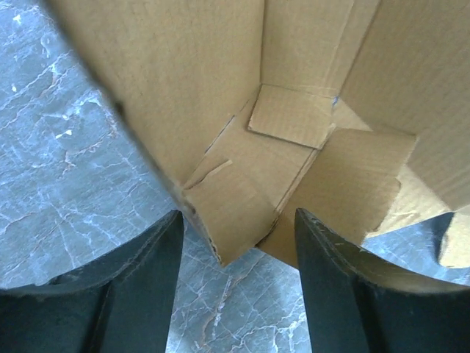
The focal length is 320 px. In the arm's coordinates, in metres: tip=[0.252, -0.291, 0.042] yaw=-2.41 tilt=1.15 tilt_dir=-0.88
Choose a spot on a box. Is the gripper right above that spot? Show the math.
Box: pixel (242, 213)
Where the gripper would land: (237, 219)
Gap right in the image ≈ 0.003 m
Gap up in the image ≈ 0.004 m
Image right, in the arm's axes = (cos(yaw), sin(yaw)) = (cos(-2.41), sin(-2.41)) = (-0.744, -0.668)
Image up, in the arm's axes = (-sin(yaw), cos(yaw)) = (0.668, -0.744)
Move = gap right · image right + gap up · image up = 0.003 · (-0.744, -0.668) + 0.004 · (0.668, -0.744) = (0.000, -0.005) m
New position = tip + move = (0.252, -0.291) + (0.000, -0.005) = (0.252, -0.296) m
Length of the move = √(0.000² + (-0.005)²) = 0.005 m
Lined up (within 0.02 m)? 0.005 < 0.02, so yes
